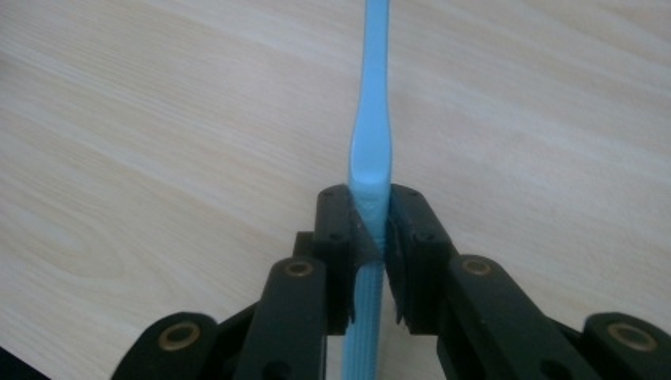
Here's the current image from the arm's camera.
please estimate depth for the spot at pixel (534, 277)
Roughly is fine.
around 5 in
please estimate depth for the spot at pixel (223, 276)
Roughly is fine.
around 6 in
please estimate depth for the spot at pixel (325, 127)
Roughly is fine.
around 6 in
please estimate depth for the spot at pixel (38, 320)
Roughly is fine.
around 7 in
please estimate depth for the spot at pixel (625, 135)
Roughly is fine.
around 5 in
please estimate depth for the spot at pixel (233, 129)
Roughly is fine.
around 6 in
